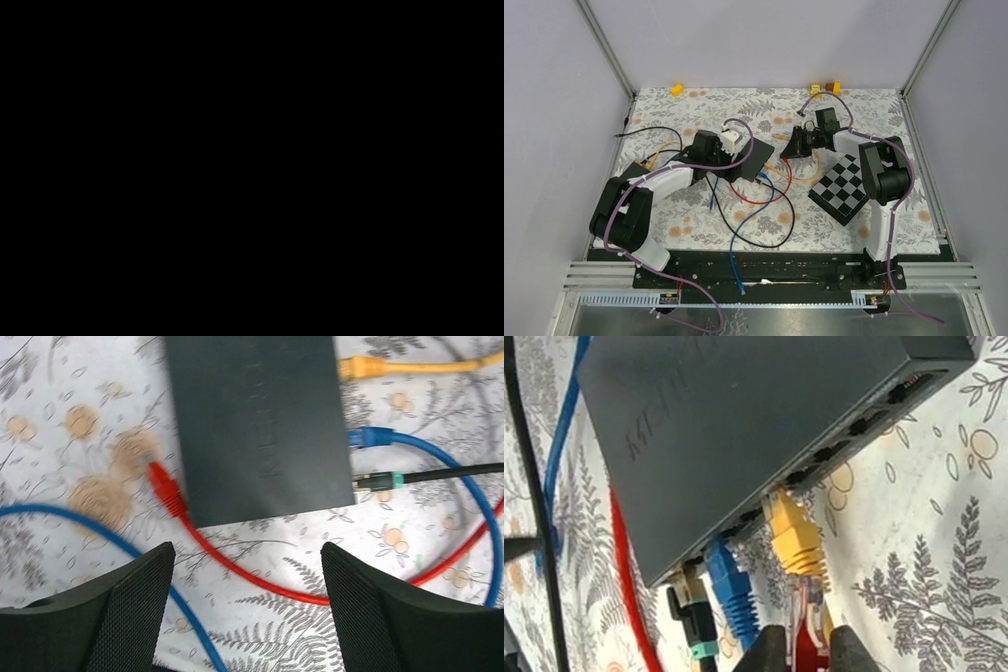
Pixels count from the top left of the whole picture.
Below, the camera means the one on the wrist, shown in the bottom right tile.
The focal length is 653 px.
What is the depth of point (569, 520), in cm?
38.0
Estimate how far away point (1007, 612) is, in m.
0.16
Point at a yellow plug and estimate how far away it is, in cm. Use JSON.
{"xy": [796, 540], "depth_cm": 19.5}
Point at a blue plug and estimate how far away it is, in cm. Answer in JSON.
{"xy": [730, 590], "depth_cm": 23.0}
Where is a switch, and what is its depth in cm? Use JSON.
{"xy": [771, 339], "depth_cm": 17.5}
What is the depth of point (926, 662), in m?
0.19
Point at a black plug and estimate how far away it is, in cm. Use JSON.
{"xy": [692, 619], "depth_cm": 25.1}
